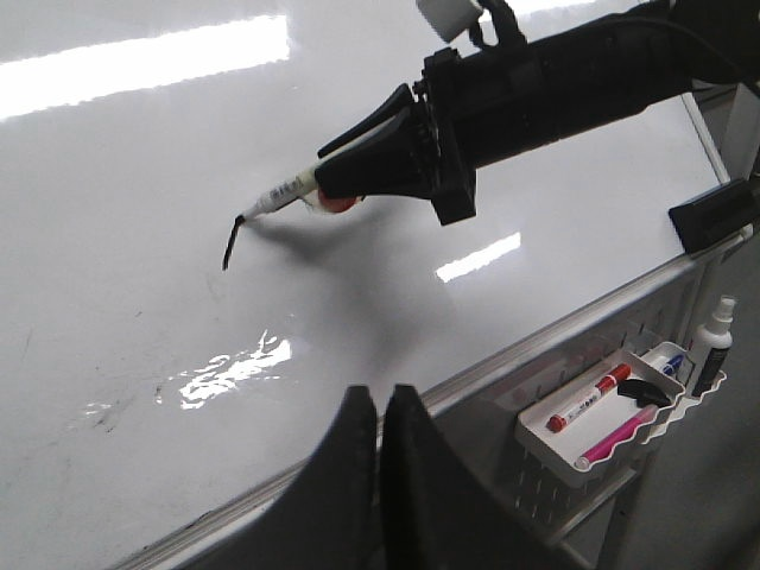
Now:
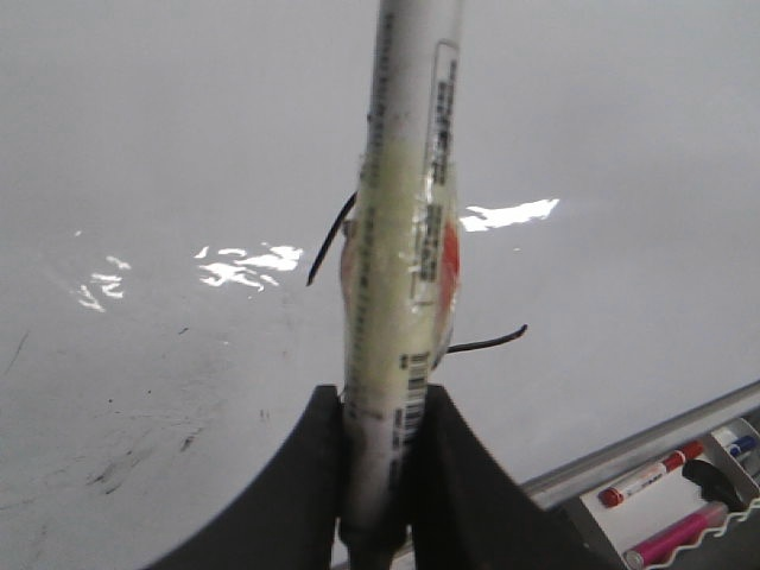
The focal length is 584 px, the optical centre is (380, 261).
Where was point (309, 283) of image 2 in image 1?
[224, 268]
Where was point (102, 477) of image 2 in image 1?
[102, 421]
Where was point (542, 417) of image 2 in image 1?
[436, 338]
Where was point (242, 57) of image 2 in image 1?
[139, 128]
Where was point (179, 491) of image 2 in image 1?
[160, 424]
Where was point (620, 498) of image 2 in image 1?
[563, 421]
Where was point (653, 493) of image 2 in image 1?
[592, 412]
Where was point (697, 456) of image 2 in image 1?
[628, 376]
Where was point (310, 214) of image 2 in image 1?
[212, 221]
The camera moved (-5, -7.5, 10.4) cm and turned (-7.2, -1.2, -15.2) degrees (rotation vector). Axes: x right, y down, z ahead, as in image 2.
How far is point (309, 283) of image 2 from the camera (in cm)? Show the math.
Match in image 1: (224, 268)
Lens distortion: small
Corrected for the turn = (224, 268) rotated by (7.2, 1.2, 15.2) degrees = (249, 155)
Shift in y = 155 - 283 = -128 px
Pixels from centre = 155 - 261 = -106 px
Depth = (focal length × move down - pixels from centre × move ahead) / shift = (584 × (-7.5) - (-106) × 10.4) / (-128) = (-4380 - (-1102.4)) / (-128) = -3277.6 / (-128) = 25.6 cm
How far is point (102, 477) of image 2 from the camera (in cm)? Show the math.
Match in image 1: (102, 421)
Lens distortion: small
Corrected for the turn = (102, 421) rotated by (7.2, 1.2, 15.2) degrees = (100, 270)
Shift in y = 270 - 477 = -207 px
Pixels from centre = 270 - 261 = 9 px
Depth = (focal length × move down - pixels from centre × move ahead) / shift = (584 × (-7.5) - 9 × 10.4) / (-207) = (-4380 - 93.6) / (-207) = -4473.6 / (-207) = 21.6 cm
